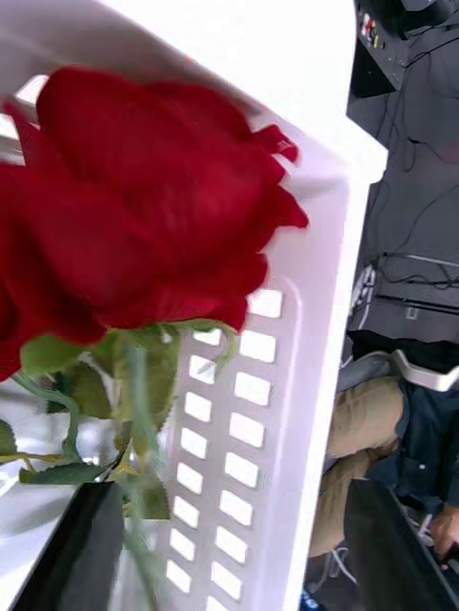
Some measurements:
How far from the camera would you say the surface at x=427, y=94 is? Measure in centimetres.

Around 218.8 centimetres

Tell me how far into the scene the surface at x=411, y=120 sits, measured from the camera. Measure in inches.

Around 83.1 inches

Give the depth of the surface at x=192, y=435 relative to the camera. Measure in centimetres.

Around 24.2 centimetres

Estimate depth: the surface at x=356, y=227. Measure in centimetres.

Around 17.8 centimetres

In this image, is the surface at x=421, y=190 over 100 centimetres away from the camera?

Yes

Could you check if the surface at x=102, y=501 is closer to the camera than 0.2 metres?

Yes

